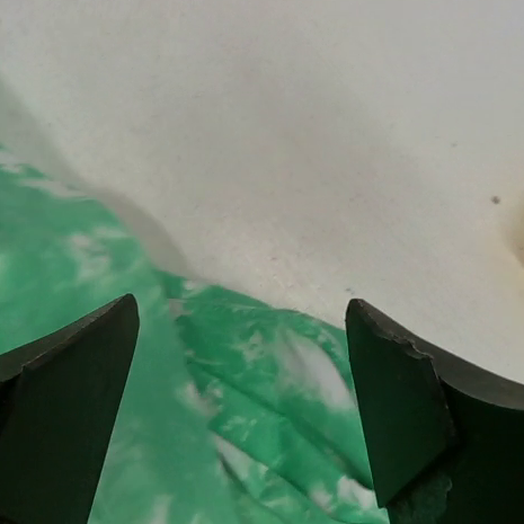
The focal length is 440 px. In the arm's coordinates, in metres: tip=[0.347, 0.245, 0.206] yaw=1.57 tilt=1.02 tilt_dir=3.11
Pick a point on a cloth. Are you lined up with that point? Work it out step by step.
Cloth: at (238, 435)
Where the gripper would land if lowered straight down: (240, 315)
Error right in the image ≈ -0.001 m
Error up in the image ≈ -0.080 m
Image right, in the arm's axes = (cos(yaw), sin(yaw)) = (cos(1.57), sin(1.57)) = (0.001, 1.000)
Image up, in the arm's axes = (-sin(yaw), cos(yaw)) = (-1.000, 0.001)
Move = error right · image right + error up · image up = -0.001 · (0.001, 1.000) + (-0.080) · (-1.000, 0.001) = (0.080, -0.001) m
New position = tip + move = (0.347, 0.245) + (0.080, -0.001) = (0.427, 0.244) m
Length of the move = √(0.080² + (-0.001)²) = 0.080 m
Lined up (within 0.02 m)? 0.080 ≥ 0.02, so no
